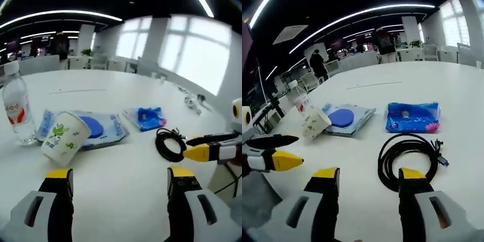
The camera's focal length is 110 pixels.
Taking depth into account, the white table near (111, 151) and the flat wipes pack near (96, 129) are 70 millimeters apart.
The camera sees the flat wipes pack near (96, 129) at a depth of 257 millimeters.
The estimated depth of the tipped paper cup near (65, 145) from the camera is 146 millimeters.
